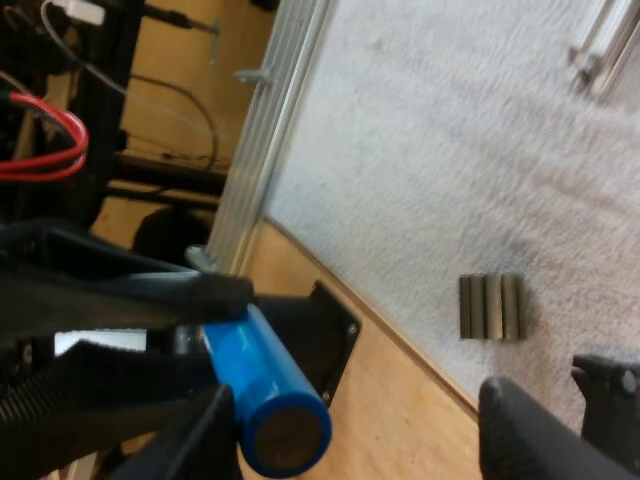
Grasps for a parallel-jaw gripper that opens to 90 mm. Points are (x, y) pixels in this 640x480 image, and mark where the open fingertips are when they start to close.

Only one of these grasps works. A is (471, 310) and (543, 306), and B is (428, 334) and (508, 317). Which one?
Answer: A

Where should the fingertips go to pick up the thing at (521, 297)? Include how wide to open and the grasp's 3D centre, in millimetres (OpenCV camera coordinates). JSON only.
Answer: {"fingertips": [[497, 357], [506, 257]], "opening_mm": 64, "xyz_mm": [112, 37, 391]}

